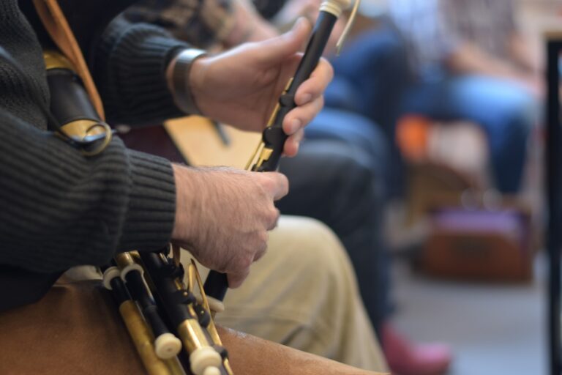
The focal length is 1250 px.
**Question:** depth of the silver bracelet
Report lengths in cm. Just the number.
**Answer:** 140

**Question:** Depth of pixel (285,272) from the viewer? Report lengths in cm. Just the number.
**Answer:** 135

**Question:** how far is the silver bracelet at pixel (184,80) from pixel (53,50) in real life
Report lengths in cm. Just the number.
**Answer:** 17

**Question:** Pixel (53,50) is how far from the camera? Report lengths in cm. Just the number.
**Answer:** 128

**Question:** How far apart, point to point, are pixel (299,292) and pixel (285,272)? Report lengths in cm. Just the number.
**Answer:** 3

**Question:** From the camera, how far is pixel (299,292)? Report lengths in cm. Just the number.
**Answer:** 134

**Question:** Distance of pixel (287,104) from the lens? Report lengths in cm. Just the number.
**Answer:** 125

